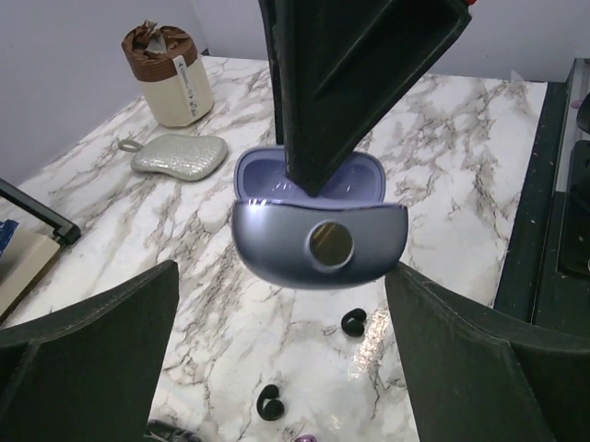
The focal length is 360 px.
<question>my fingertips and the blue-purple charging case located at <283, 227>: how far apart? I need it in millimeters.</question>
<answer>About 38 mm from the blue-purple charging case located at <283, 227>.</answer>
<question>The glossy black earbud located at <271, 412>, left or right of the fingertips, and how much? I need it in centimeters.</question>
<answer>Around 1.4 cm to the left.</answer>
